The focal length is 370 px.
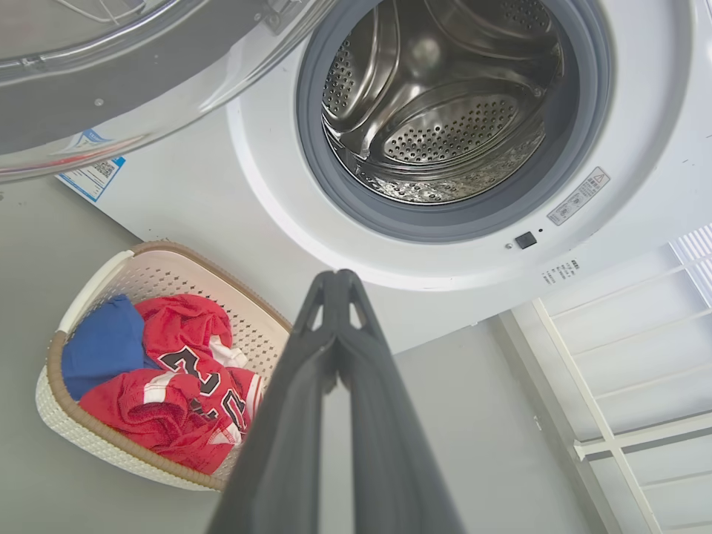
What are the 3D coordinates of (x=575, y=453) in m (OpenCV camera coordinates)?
(1.022, 0.874, 1.694)

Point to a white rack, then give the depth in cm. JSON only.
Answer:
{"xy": [680, 371], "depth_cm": 147.2}

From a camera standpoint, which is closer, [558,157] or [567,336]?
[558,157]

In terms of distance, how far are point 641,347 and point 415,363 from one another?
119.1cm

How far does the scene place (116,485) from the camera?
16.81 inches

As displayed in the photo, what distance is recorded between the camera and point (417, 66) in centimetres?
70.9

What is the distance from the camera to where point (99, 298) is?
422mm

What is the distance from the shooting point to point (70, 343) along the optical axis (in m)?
0.411

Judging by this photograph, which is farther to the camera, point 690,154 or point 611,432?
point 611,432

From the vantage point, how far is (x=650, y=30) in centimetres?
32.2

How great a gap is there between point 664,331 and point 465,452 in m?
1.129

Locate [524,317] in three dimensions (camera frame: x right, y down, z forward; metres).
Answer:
(0.876, 0.263, 1.904)

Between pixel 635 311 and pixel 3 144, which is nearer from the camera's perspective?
pixel 3 144

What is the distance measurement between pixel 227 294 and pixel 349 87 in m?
0.498

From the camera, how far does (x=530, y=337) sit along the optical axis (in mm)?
1883

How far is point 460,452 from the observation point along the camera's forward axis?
1.034 metres

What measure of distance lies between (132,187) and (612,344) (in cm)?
193.9

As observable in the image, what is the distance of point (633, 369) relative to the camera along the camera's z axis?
5.243 feet
